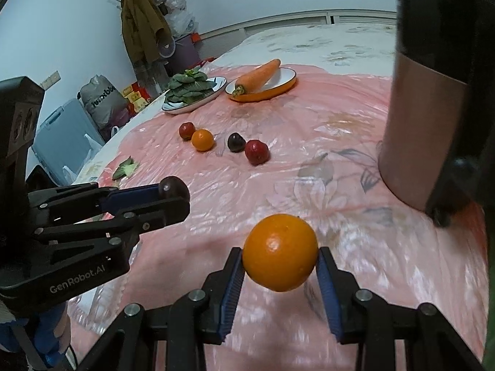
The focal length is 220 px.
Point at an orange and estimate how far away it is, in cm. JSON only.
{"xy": [281, 248], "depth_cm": 10.0}
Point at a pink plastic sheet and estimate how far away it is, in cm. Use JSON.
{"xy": [281, 367], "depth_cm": 12.6}
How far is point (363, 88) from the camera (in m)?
0.383
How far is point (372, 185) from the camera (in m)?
0.248
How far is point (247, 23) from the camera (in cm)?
158.6
